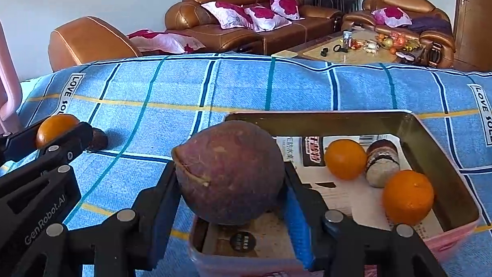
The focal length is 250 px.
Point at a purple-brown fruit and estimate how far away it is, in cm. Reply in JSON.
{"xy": [230, 166], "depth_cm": 9.0}
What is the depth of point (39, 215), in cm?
7.4
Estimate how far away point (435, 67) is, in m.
2.13
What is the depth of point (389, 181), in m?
0.16
